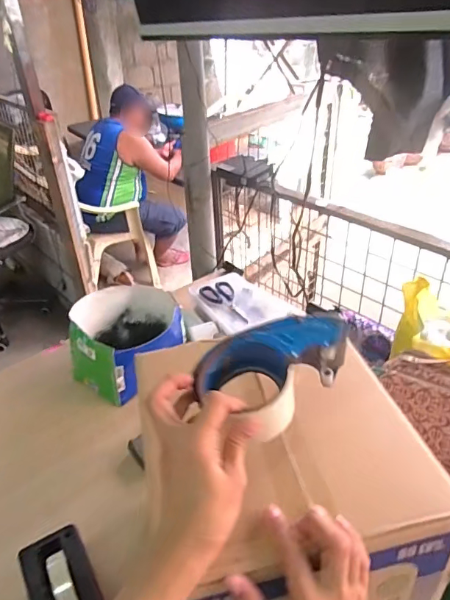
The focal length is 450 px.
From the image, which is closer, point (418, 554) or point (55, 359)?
point (418, 554)

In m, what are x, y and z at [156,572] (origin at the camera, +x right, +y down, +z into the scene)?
(-0.047, 0.188, 0.313)

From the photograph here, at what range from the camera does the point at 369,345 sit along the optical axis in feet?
3.467

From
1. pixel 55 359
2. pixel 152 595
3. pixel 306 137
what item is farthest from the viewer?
pixel 306 137

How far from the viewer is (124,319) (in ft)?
3.588

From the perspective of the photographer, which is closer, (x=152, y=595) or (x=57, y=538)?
(x=152, y=595)

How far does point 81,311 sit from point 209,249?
529 millimetres

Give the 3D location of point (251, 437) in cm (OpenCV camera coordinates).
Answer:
(2.2, 11.4, 37.3)

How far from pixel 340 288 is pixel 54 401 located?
71.5 centimetres

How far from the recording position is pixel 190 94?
113.7cm

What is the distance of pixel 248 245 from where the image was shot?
1559 mm

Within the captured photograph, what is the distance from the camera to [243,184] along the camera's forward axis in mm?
1147

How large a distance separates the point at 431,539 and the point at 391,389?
1.286ft

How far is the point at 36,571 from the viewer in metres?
0.578

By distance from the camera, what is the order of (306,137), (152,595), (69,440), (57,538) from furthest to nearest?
(306,137) → (69,440) → (57,538) → (152,595)

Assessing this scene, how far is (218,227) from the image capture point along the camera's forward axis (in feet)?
4.611

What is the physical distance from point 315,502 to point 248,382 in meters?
0.165

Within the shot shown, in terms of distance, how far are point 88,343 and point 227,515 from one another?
66.7 centimetres

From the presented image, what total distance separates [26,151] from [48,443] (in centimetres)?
210.6

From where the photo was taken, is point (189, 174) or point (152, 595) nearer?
point (152, 595)

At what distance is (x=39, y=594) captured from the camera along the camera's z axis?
55.8cm

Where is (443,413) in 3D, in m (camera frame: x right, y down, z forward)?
(0.356, 0.185, 0.737)

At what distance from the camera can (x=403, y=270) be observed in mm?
968
